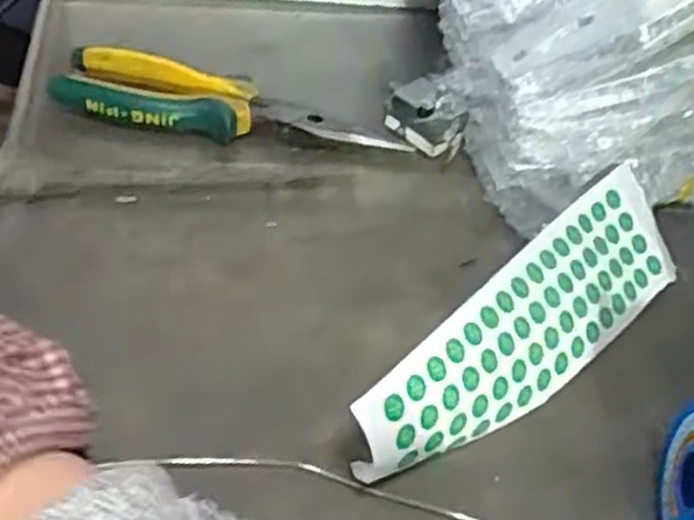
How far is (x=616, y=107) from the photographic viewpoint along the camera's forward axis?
0.41 m

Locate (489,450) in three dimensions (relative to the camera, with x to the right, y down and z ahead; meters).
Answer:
(0.059, 0.079, 0.348)

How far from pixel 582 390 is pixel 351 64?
269mm

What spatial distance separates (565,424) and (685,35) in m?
0.19

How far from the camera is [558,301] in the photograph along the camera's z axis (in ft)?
1.22

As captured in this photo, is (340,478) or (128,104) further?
(128,104)

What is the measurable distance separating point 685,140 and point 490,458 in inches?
7.82

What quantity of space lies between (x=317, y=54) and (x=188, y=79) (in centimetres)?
10.2

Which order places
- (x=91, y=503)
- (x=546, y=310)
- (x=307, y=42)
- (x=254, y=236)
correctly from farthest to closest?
1. (x=307, y=42)
2. (x=254, y=236)
3. (x=546, y=310)
4. (x=91, y=503)

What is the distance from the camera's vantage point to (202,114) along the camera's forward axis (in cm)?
45.5

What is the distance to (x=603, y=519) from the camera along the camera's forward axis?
331 mm

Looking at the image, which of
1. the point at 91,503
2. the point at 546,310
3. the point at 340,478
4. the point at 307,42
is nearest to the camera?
the point at 91,503

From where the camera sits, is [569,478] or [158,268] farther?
[158,268]

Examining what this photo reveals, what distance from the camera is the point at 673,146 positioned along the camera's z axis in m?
0.42

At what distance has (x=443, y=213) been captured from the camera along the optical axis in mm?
445

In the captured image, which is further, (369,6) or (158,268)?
(369,6)

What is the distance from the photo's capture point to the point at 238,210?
16.76 inches

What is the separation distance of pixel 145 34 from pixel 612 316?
342mm

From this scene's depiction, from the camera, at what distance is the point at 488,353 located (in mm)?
337

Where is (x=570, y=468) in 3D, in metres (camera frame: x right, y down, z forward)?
(0.092, 0.086, 0.346)

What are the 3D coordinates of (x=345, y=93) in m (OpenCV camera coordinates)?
(-0.001, -0.106, 0.536)

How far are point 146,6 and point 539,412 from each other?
373 millimetres

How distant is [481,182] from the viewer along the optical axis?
1.506 ft
